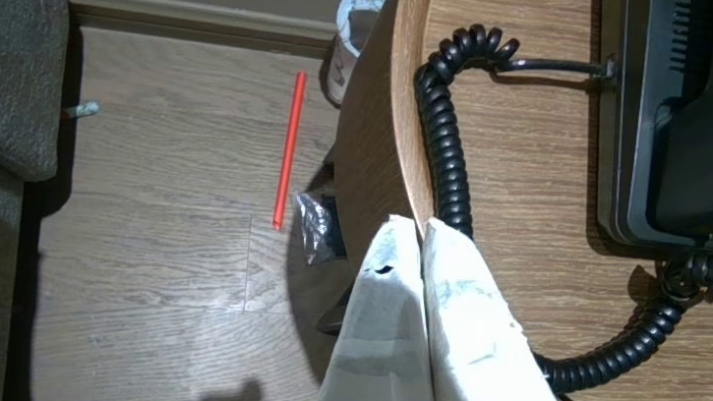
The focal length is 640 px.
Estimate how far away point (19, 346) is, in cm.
79.9
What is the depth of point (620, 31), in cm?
31.3
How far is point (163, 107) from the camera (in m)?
0.878
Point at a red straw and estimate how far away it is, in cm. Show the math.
Pixel: (298, 97)
Endpoints: (275, 229), (302, 71)
Size in pixels = sqrt((302 - 275)^2 + (229 - 71)^2) = 160 px
True size ≈ 23.8 cm
Distance from the camera = focal length * true size / size in pixels = 640 * 23.8 / 160 = 95.2 cm
